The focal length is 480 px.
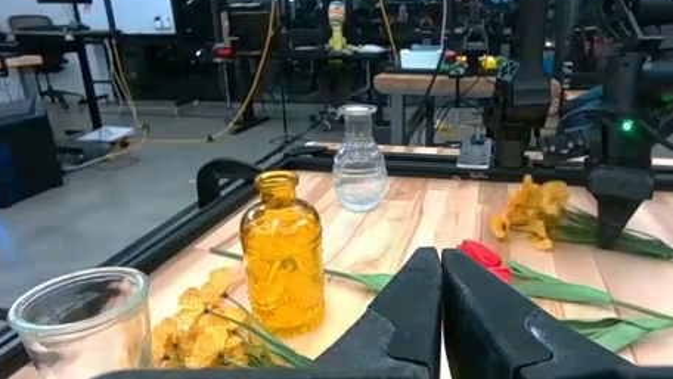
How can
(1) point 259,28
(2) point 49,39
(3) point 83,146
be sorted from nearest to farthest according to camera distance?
(2) point 49,39 < (3) point 83,146 < (1) point 259,28

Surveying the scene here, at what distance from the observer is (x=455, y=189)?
703mm

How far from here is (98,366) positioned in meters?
0.187

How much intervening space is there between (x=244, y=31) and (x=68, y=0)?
4.493 feet

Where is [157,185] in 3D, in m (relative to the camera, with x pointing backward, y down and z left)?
(-3.527, -0.032, 1.243)

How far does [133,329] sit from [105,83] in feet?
19.355

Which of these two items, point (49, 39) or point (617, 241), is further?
point (49, 39)

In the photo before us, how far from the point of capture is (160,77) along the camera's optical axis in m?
5.785

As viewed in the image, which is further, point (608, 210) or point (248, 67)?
point (248, 67)

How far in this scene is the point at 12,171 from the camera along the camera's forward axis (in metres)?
3.255

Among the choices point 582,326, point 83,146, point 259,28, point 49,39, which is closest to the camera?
point 582,326

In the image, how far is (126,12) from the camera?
216.62 inches

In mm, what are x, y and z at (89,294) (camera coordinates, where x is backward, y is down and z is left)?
(-205, 42, 99)

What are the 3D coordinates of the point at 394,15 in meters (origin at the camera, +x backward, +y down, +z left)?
(-4.538, -1.670, -0.567)

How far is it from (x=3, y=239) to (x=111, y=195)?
2.291 ft

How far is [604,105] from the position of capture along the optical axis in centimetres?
45.1

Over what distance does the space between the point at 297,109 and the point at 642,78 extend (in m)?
4.890

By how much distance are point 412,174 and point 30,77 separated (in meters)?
3.718

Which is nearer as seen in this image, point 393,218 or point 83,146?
point 393,218

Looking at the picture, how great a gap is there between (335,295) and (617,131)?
0.319 meters

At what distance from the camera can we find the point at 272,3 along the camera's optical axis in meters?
4.399

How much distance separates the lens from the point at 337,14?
4.449m

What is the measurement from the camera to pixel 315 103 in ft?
16.760
